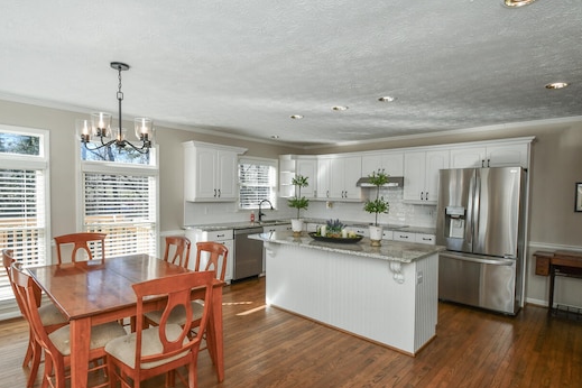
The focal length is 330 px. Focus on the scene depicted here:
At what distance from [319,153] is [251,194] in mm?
1938

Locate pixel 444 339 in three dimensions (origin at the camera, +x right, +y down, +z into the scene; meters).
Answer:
(1.62, 1.53, 3.47)

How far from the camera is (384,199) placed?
240 inches

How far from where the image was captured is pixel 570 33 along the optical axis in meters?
2.00

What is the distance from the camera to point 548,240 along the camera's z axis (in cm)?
443

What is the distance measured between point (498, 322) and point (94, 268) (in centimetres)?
447

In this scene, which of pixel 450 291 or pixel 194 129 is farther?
pixel 194 129

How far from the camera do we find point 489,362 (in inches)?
118

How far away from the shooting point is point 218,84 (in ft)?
10.5

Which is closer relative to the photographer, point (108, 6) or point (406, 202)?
point (108, 6)

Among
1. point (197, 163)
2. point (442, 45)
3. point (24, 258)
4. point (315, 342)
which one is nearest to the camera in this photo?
point (442, 45)

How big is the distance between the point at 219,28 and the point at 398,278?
257 cm

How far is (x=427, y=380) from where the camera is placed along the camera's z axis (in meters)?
2.71

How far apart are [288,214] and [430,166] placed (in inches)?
125

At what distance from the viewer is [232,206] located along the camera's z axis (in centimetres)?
619

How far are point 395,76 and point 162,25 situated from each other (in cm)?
187

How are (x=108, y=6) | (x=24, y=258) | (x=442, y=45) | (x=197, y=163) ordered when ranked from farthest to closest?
(x=197, y=163) > (x=24, y=258) > (x=442, y=45) > (x=108, y=6)

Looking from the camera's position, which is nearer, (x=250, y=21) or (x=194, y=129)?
(x=250, y=21)

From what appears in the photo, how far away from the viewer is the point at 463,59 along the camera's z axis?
247cm

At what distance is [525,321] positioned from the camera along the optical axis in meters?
3.96

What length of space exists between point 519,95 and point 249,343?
374 centimetres

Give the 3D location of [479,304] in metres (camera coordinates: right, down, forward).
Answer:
(2.48, 1.45, 4.31)

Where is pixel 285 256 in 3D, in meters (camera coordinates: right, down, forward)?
(-0.07, 0.78, 4.22)
